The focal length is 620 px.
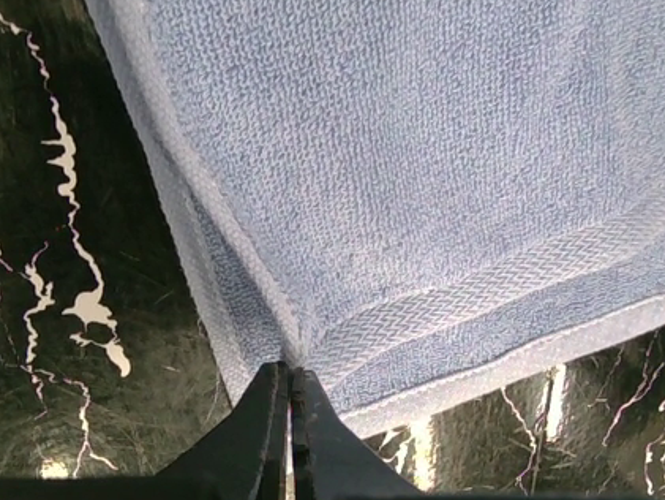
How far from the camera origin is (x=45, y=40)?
0.388 ft

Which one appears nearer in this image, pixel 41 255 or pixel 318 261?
pixel 41 255

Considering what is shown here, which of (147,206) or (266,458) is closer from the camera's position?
(266,458)

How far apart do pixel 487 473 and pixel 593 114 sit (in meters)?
0.14

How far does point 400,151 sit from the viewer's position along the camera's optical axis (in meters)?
0.15

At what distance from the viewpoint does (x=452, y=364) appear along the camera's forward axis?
7.72 inches

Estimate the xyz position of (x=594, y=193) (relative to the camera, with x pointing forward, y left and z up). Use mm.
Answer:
(182, -75, 16)

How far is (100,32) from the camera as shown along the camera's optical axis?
0.12m

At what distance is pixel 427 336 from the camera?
18.4 centimetres

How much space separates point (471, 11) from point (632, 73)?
0.06m

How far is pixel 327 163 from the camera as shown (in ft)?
0.48

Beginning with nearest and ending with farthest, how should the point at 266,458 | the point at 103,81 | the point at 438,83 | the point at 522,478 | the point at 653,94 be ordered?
the point at 266,458, the point at 103,81, the point at 438,83, the point at 653,94, the point at 522,478

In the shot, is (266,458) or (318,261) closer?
(266,458)

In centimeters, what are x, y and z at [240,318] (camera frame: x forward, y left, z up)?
(15.7, 2.4, -1.8)

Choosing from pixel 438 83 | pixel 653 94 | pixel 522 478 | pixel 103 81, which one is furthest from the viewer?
pixel 522 478

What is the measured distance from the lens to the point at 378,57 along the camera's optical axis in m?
0.14

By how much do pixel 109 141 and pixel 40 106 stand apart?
0.01 m

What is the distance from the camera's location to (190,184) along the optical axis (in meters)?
0.14

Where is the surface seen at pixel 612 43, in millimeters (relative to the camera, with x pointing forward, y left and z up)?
(166, -72, 53)

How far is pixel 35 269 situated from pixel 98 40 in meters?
0.05

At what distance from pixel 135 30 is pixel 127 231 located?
43mm

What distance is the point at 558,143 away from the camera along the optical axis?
0.17 m

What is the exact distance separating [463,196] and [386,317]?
0.04 m
